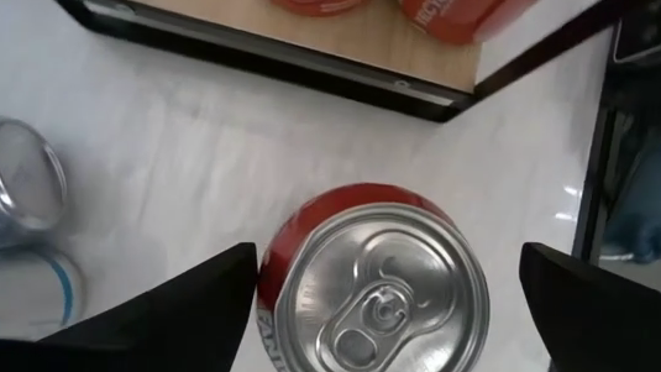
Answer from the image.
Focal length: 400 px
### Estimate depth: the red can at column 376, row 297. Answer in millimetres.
About 97 millimetres

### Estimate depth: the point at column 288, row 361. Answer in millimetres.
About 94 millimetres

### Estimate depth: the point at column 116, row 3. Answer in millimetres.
About 178 millimetres

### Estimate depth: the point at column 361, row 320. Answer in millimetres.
About 96 millimetres

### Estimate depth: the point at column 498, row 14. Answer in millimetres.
About 159 millimetres

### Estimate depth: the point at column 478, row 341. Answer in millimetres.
About 99 millimetres

